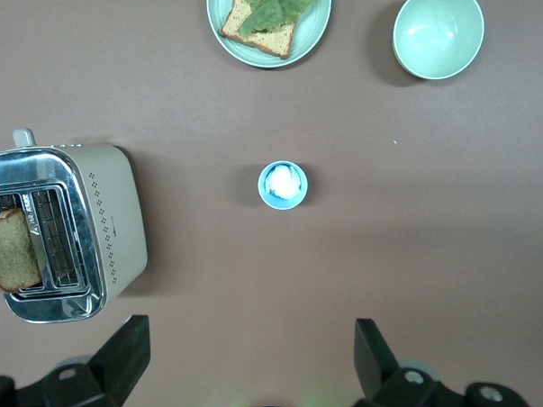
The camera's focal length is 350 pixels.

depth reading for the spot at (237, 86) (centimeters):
60.6
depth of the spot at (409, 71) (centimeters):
55.0
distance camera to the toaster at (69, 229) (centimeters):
47.8
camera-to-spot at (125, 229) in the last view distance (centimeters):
56.9
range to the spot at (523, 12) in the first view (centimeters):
56.5
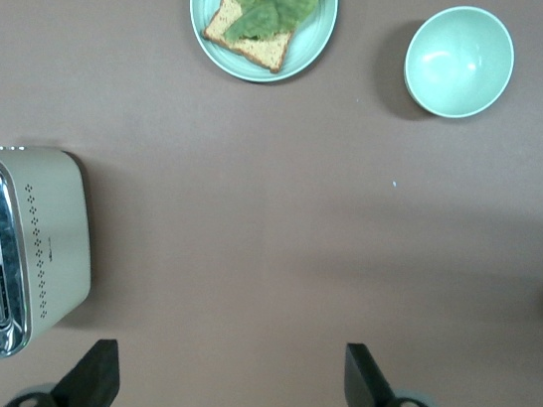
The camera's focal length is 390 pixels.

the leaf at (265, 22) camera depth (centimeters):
51.1
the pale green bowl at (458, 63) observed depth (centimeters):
55.1
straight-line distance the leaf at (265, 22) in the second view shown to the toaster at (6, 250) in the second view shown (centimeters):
42.1
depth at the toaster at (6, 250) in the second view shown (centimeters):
41.9
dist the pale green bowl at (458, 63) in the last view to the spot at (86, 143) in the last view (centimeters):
55.3
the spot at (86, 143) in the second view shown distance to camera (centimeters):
57.9
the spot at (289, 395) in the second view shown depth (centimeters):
63.2
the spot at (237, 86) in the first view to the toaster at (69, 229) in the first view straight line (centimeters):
34.8
